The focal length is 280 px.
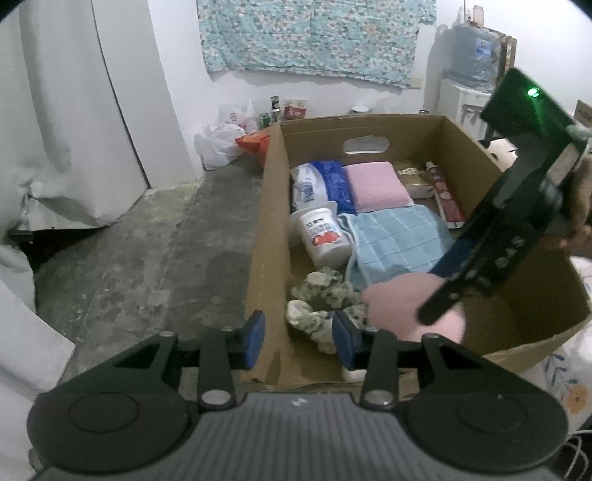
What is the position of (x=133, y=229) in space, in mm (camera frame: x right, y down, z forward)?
(-751, -97, 1087)

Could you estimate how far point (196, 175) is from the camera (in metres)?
1.29

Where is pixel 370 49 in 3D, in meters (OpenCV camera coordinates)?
(0.413, -1.182, 1.256)

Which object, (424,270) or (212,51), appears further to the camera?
(212,51)

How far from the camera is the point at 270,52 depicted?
50.20 inches

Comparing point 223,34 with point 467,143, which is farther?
point 223,34

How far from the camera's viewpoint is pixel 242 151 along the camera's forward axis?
135.8 centimetres

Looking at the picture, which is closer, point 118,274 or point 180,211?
point 118,274

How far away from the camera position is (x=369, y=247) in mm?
316

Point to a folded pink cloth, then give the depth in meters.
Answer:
(377, 182), 0.389 meters

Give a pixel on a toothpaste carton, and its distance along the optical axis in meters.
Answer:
(444, 196), 0.369 meters

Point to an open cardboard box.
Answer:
(267, 229)

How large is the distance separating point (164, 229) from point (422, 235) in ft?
3.40

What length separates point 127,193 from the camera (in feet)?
3.82

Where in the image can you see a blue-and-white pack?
(326, 181)

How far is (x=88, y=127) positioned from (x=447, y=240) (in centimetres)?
131.1

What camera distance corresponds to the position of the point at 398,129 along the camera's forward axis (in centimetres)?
39.8

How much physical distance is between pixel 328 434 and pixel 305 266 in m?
0.27

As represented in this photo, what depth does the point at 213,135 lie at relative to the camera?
4.138ft

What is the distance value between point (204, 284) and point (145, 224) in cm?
51.0

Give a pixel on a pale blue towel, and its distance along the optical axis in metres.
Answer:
(396, 240), 0.322 metres

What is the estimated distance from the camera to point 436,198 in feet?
1.27

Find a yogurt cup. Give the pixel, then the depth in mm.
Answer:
[326, 237], 286 mm
